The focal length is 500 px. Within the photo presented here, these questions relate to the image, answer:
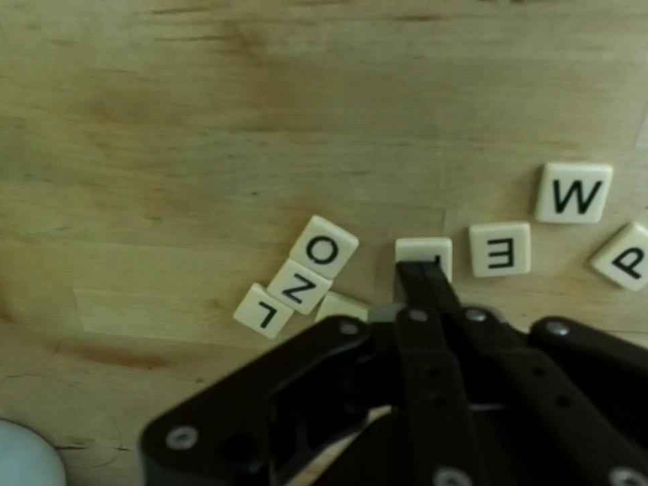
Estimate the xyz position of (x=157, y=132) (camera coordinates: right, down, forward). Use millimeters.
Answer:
(-55, -37, 165)

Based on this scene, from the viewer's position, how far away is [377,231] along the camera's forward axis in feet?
0.559

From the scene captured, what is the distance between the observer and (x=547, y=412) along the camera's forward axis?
0.277 ft

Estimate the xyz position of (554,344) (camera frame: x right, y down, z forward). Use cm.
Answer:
(5.3, 2.3, 11.4)

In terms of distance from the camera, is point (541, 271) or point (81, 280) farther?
point (81, 280)

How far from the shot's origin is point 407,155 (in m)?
0.156

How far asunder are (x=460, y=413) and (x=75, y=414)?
227mm

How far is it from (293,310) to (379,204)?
0.176 feet

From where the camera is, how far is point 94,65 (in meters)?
0.156

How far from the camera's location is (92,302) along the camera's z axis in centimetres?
20.7

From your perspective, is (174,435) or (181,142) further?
(181,142)

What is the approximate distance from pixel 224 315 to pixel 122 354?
0.187 ft

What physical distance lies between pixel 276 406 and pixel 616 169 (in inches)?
4.83

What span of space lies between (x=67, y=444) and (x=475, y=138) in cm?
25.2

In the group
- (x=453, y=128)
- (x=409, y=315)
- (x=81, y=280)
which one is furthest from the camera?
(x=81, y=280)

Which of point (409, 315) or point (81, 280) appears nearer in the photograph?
point (409, 315)

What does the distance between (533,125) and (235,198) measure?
0.321 feet

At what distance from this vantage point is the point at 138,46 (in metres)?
0.151

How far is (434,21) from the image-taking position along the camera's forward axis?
136 millimetres

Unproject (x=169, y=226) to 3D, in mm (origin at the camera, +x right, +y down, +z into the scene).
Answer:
(-57, -6, 182)

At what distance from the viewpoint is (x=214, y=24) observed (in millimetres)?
145

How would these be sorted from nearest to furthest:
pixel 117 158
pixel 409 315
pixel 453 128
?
pixel 409 315, pixel 453 128, pixel 117 158

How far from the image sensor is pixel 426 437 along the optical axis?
0.077 meters
